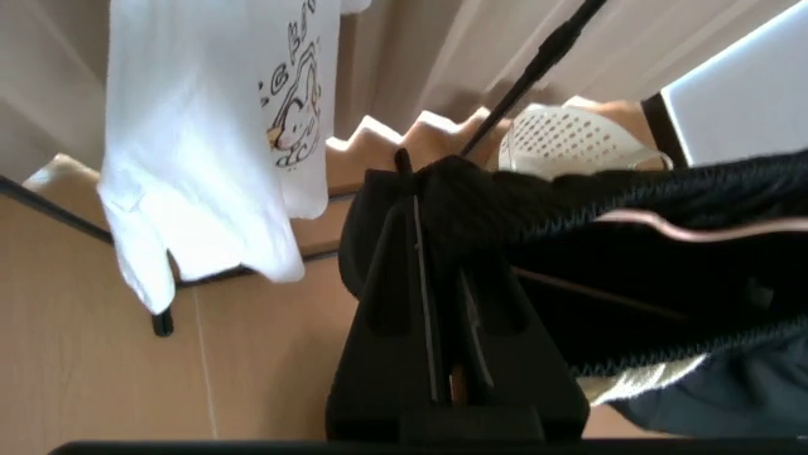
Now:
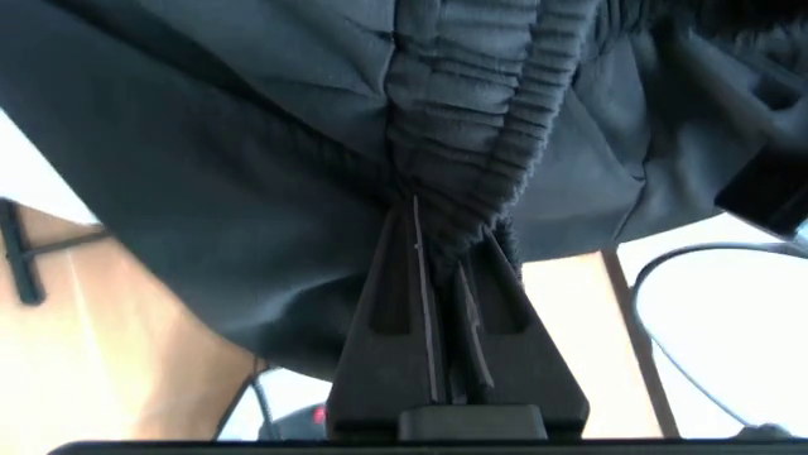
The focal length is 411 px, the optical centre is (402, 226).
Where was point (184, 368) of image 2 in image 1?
[285, 409]
